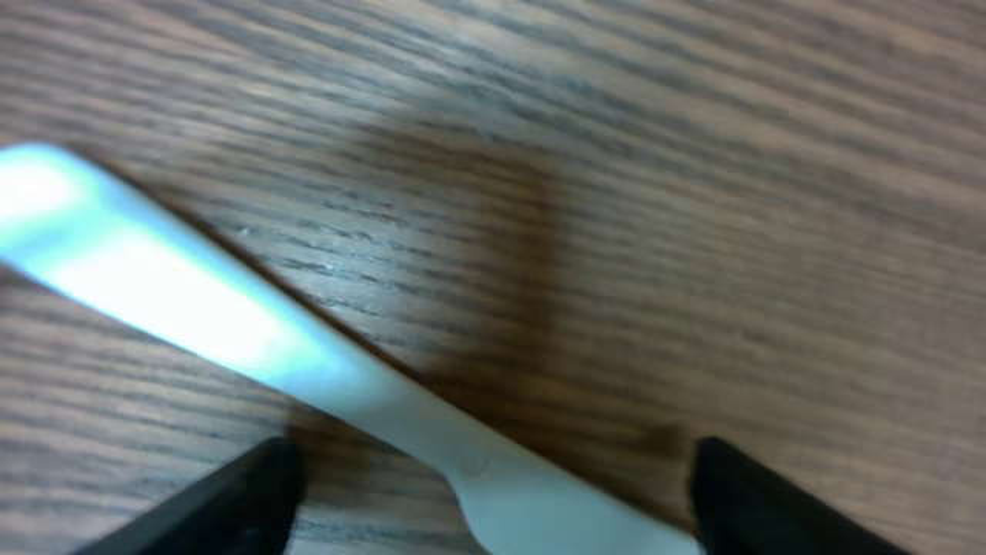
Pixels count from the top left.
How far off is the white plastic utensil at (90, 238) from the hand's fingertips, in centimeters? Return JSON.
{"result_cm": 8.2}
